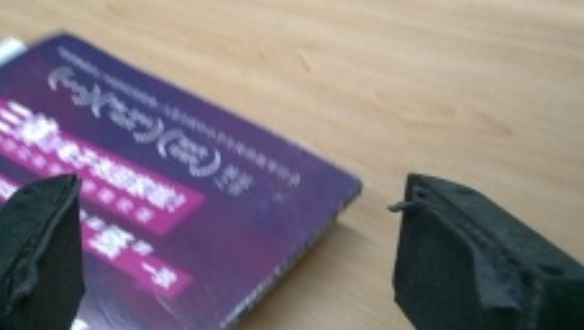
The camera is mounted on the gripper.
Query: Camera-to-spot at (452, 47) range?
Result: Its depth is about 31.1 cm.
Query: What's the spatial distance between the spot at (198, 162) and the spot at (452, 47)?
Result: It's about 16.5 cm.
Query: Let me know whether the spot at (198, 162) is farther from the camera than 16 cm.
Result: yes
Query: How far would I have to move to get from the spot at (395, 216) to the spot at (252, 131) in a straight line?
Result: Straight line: 6.6 cm.
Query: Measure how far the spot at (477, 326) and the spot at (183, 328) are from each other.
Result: About 10.2 cm apart.
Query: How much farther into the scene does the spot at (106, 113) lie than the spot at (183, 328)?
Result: Depth difference is 7.4 cm.
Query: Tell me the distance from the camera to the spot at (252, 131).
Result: 22.5 cm or so.
